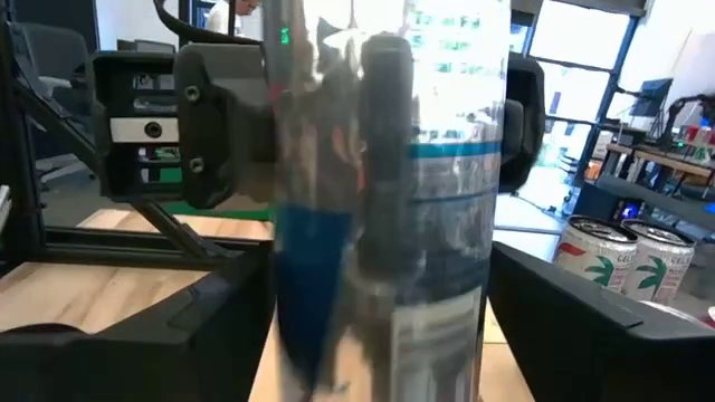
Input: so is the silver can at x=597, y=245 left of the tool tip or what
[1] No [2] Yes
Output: [1]
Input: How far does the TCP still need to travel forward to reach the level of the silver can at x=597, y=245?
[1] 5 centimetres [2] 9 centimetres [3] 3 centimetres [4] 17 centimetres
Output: [4]
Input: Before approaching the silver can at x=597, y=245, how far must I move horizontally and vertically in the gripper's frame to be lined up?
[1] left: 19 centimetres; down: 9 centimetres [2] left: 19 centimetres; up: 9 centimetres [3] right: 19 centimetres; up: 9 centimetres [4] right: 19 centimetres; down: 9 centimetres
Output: [4]
